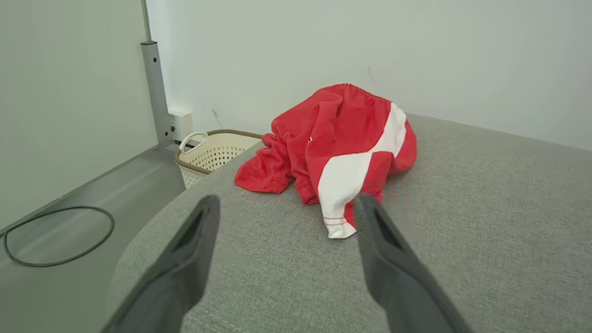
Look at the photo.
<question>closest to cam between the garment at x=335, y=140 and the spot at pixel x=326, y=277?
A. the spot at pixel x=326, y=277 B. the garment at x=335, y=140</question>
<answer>A</answer>
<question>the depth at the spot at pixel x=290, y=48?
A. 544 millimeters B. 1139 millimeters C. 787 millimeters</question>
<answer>C</answer>
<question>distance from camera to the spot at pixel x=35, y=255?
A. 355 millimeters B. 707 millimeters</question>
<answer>B</answer>
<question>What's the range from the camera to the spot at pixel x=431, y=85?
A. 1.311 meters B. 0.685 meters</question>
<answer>B</answer>
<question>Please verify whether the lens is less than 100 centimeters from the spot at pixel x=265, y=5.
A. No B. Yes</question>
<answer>B</answer>
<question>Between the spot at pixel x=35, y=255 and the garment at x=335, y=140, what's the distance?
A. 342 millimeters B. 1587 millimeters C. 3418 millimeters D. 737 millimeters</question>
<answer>D</answer>
